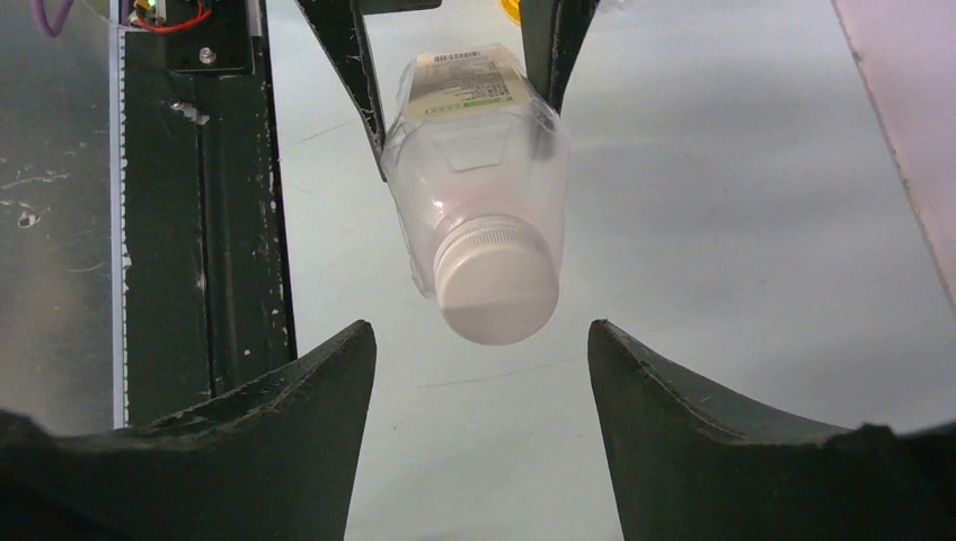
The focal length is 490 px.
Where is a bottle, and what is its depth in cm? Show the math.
Location: (476, 140)
Edges: (391, 188), (564, 198)
Span in pixels = sqrt((564 - 391)**2 + (198 - 188)**2) = 173 px
Actual span ~ 6.7 cm
Distance = focal length * actual span / span in pixels = 490 * 6.7 / 173 = 19.0 cm
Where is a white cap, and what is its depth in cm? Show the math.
Location: (496, 273)
Edges: (496, 216), (496, 344)
Span in pixels = 344 - 216 = 128 px
Actual span ~ 4.2 cm
Distance = focal length * actual span / span in pixels = 490 * 4.2 / 128 = 16.1 cm
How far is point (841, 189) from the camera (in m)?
0.558
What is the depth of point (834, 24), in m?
0.627
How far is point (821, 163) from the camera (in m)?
0.562
